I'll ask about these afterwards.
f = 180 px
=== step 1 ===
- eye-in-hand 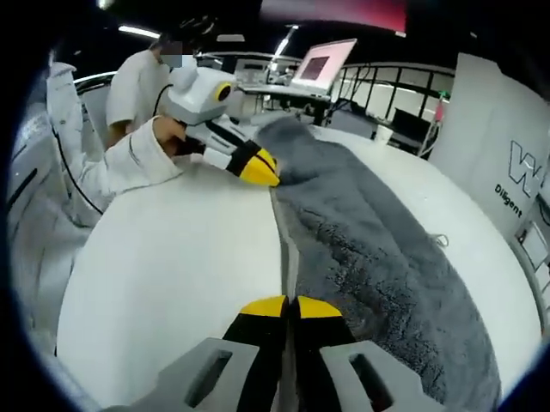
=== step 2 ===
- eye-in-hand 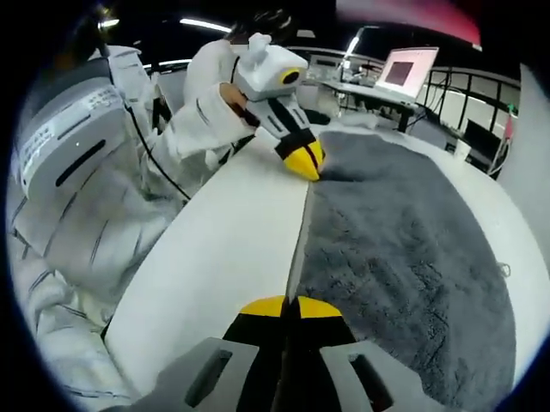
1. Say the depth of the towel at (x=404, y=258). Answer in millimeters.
Approx. 144 mm.
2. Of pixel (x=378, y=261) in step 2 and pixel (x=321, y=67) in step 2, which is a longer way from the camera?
Pixel (x=321, y=67) in step 2.
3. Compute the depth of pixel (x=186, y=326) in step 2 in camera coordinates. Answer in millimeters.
Approx. 98 mm.
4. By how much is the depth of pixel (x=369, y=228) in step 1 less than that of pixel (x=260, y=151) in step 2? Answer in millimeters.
131 mm.
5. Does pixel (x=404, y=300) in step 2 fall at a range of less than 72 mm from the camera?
No.
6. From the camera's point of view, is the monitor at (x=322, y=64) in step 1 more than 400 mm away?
Yes.
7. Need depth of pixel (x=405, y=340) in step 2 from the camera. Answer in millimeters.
Approx. 87 mm.
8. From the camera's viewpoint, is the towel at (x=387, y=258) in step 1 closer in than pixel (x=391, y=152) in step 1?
Yes.
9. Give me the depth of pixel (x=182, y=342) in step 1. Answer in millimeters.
Approx. 81 mm.
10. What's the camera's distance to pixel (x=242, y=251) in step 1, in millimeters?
Approx. 152 mm.
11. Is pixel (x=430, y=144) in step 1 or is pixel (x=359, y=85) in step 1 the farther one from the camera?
Pixel (x=359, y=85) in step 1.
